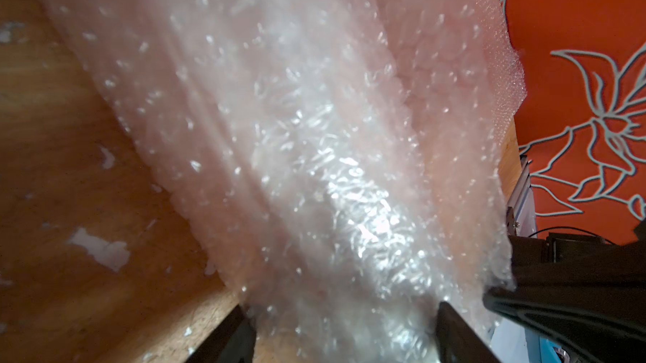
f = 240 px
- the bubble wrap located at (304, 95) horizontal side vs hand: Left.
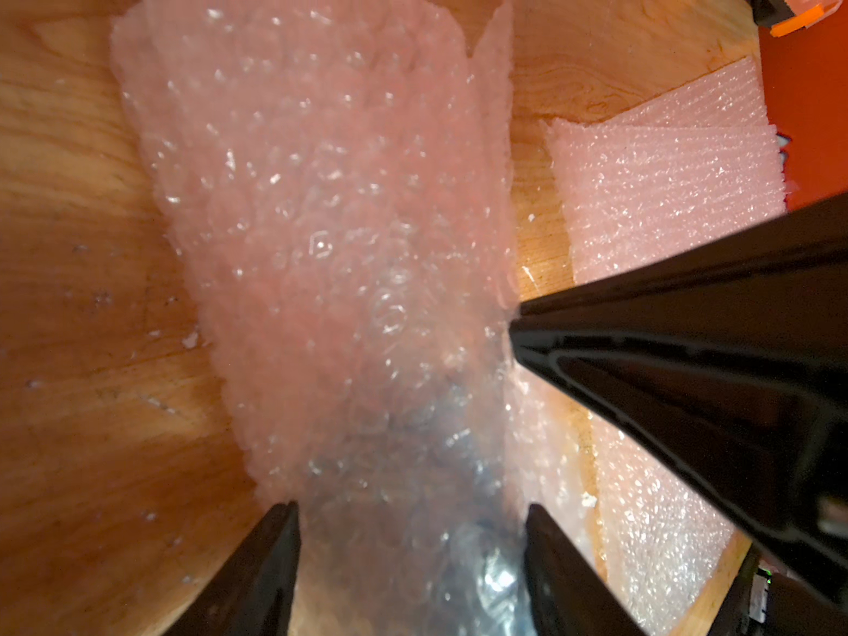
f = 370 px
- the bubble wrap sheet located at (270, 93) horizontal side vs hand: Left.
